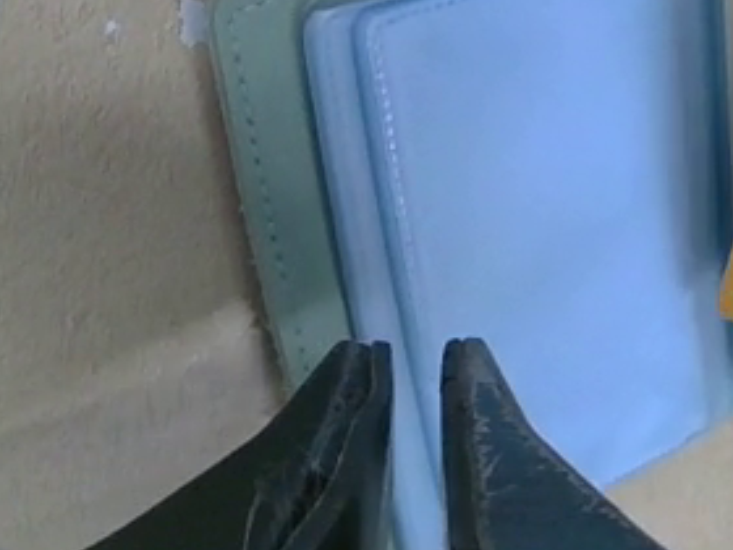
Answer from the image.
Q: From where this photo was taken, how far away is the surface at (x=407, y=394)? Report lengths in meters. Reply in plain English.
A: The surface at (x=407, y=394) sits 0.175 m from the camera.
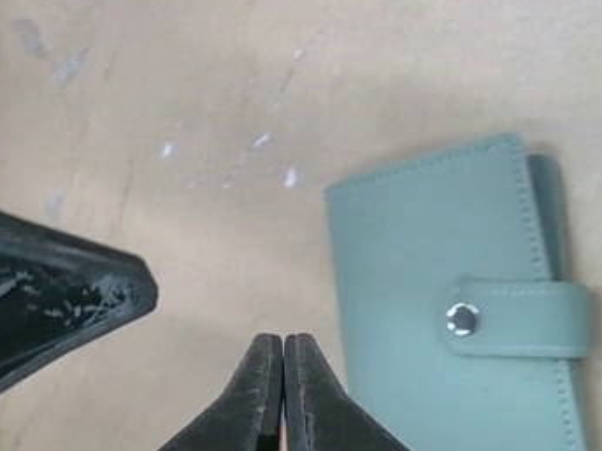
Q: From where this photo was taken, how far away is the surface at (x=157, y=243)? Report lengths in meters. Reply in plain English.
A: The surface at (x=157, y=243) sits 0.340 m from the camera.
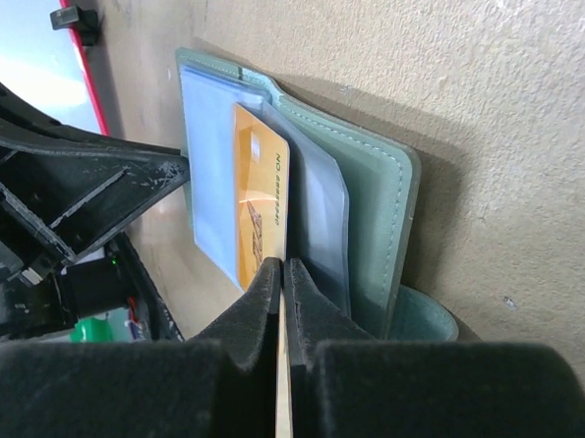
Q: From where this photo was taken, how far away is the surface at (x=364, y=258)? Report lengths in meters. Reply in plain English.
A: The surface at (x=364, y=258) sits 0.120 m from the camera.
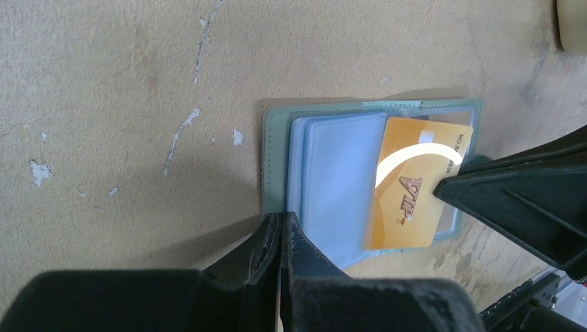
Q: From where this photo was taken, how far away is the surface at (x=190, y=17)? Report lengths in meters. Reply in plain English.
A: The surface at (x=190, y=17) sits 0.111 m from the camera.
